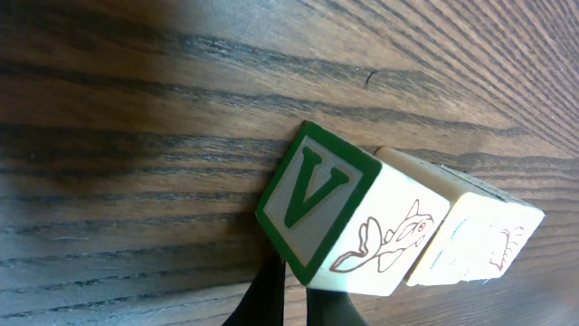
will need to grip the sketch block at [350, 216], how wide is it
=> 1.1 inches.
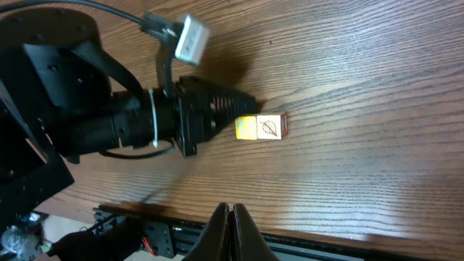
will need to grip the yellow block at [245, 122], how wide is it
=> 1.1 inches.
